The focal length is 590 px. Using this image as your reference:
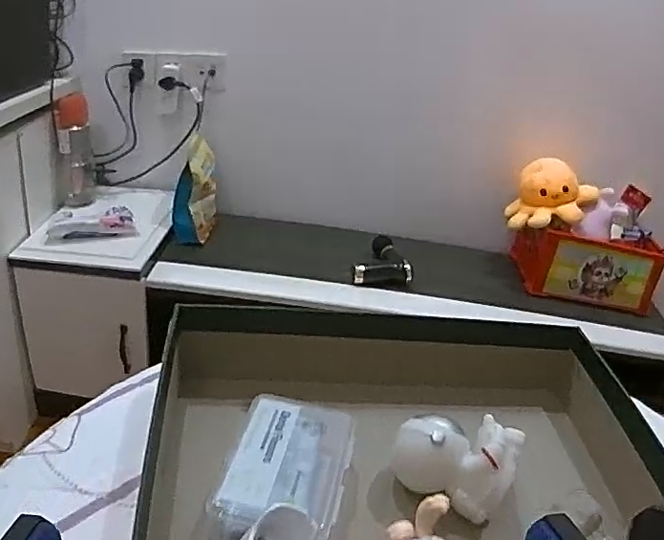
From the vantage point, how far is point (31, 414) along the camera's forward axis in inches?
47.85

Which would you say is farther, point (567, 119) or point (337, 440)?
point (567, 119)

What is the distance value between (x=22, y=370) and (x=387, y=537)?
1142 millimetres

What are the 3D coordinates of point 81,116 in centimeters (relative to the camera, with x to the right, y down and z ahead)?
(-55.1, -36.1, 121.2)

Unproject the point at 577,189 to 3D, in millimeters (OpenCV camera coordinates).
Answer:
(532, -186, 1199)

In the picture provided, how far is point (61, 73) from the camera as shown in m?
1.27

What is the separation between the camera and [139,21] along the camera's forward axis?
1.23 meters

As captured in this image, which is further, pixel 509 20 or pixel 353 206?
pixel 353 206

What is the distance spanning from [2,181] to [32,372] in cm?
45.0

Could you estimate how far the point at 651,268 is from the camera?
1.21 metres

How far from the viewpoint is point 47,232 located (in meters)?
1.15

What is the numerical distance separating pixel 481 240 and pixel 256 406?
1.21 metres

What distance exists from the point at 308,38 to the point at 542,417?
1.07 m

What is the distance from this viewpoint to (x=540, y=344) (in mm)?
393

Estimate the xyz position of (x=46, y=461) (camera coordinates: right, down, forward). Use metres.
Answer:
(-0.162, 0.105, 0.293)

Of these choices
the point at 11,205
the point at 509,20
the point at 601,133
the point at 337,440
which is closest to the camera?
the point at 337,440

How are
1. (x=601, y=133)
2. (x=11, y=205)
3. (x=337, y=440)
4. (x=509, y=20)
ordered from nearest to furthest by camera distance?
(x=337, y=440), (x=11, y=205), (x=509, y=20), (x=601, y=133)

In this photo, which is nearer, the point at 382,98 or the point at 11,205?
the point at 11,205

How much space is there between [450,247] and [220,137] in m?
0.61

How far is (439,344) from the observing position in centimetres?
38.4

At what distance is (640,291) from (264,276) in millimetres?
850

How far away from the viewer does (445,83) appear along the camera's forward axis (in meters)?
1.28

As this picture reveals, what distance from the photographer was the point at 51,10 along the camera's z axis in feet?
3.92
